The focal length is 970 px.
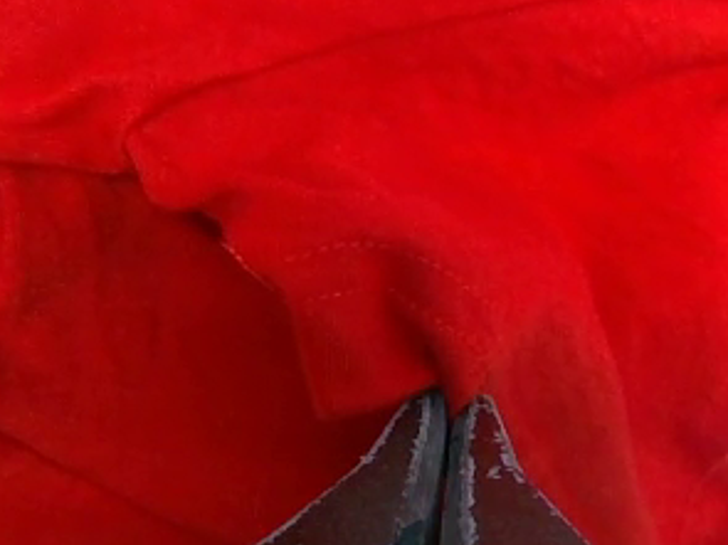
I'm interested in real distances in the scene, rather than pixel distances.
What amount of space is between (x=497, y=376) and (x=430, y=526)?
0.301 feet

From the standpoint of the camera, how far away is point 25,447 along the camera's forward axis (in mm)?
180

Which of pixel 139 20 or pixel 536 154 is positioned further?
pixel 536 154

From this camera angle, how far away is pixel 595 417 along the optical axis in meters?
0.206

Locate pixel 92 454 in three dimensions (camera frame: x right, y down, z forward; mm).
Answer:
(-49, 33, 183)

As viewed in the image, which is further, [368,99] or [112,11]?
[368,99]

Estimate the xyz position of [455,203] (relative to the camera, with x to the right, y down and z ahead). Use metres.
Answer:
(0.019, -0.014, 0.199)

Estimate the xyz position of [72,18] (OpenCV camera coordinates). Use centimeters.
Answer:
(-5.0, -4.4, 17.8)

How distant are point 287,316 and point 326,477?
3.4 centimetres

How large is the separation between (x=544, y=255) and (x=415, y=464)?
0.346 feet

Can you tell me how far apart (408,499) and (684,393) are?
0.144 m

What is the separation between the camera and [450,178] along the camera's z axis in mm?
204

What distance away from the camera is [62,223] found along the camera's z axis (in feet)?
0.596

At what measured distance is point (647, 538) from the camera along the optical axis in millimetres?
220

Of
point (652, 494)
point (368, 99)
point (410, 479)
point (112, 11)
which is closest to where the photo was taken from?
point (410, 479)

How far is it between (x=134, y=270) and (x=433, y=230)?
2.22 inches

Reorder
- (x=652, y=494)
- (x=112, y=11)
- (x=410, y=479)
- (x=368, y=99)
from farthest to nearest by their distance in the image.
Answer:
(x=652, y=494) > (x=368, y=99) > (x=112, y=11) > (x=410, y=479)

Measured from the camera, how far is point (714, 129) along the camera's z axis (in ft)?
0.727

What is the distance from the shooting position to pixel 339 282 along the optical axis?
0.178 metres

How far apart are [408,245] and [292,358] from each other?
3.5cm

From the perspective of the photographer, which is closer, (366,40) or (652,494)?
(366,40)

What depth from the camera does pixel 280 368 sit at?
0.195 metres

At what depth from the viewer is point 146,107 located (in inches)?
7.16
